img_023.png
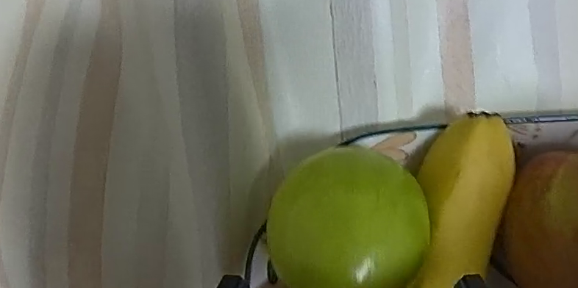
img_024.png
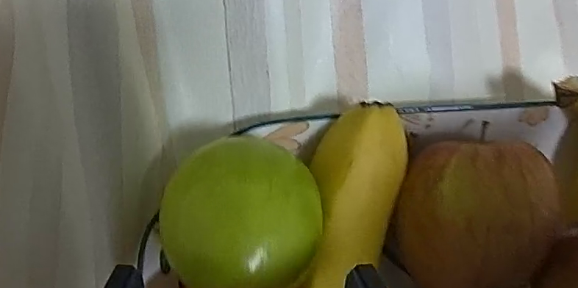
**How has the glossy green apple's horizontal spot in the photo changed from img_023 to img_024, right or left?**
left

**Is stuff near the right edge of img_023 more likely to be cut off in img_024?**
no

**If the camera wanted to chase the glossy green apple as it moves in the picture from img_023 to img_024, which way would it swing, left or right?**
left

